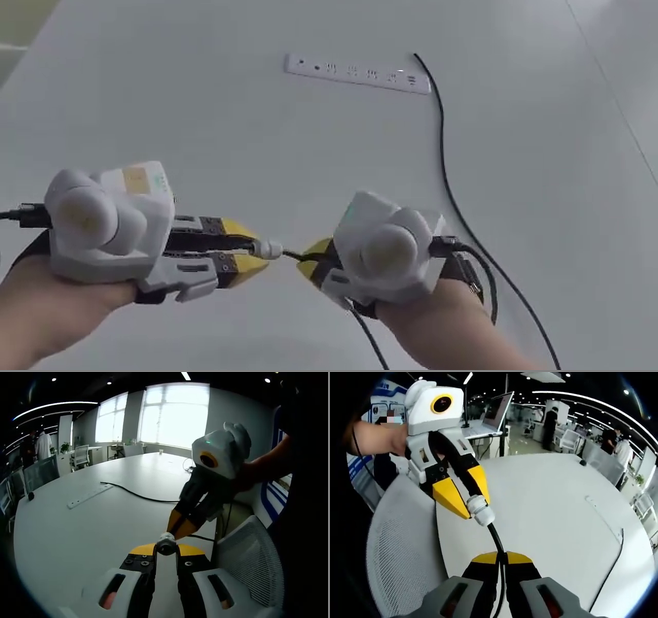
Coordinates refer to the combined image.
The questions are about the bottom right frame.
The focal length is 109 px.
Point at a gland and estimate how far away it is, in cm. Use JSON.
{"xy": [480, 512], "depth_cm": 10.3}
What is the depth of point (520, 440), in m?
3.401
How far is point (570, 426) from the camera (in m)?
3.359
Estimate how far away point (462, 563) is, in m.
0.210
